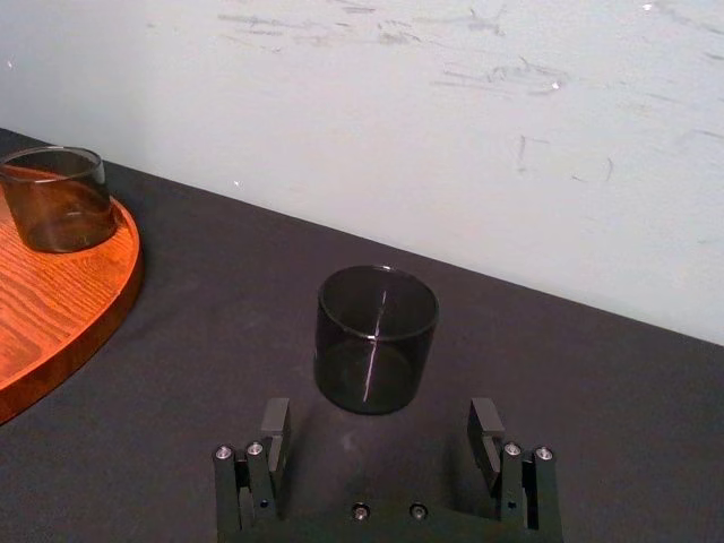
[request] Guess how far the surface at column 694, row 431 is from the lens.
[reply] The picture puts the surface at column 694, row 431 at a depth of 27.4 cm.
[request] Camera-to-surface at column 661, row 221 range?
[reply] The surface at column 661, row 221 appears at a camera distance of 33.2 cm.
[request] Depth reading at the surface at column 217, row 423?
[reply] Looking through the camera, the surface at column 217, row 423 is about 23.9 cm away.
[request] what depth is the surface at column 169, row 379 at
[reply] Relative to the camera, the surface at column 169, row 379 sits at a depth of 25.9 cm.
[request] distance from camera to the surface at column 31, row 401?
[reply] The camera's distance to the surface at column 31, row 401 comes out to 23.0 cm.
[request] Measure the straight-line distance from the surface at column 587, row 70 to the surface at column 215, row 62.
[reply] Between the surface at column 587, row 70 and the surface at column 215, row 62, the distance is 30.7 cm.
[request] I need the actual distance from the surface at column 694, row 431 to the surface at column 661, row 221, not the on-screen one.
[reply] The distance separating the surface at column 694, row 431 and the surface at column 661, row 221 is roughly 15.1 cm.
[request] What's the range from the camera to the surface at column 587, row 70?
[reply] The surface at column 587, row 70 sits 30.1 cm from the camera.
